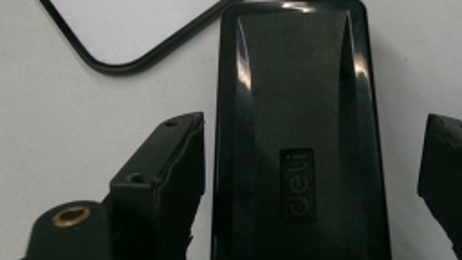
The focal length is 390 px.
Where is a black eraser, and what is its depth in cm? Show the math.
Pixel: (302, 165)
Edge pixels: (217, 162), (379, 162)
Span in the image = 379 − 217 = 162 px
True span ≈ 3.9 cm
Depth = focal length × true span ÷ span in the image = 390 × 3.9 ÷ 162 = 9.4 cm
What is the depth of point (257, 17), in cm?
11.0
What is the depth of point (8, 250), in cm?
13.7
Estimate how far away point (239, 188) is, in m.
0.093
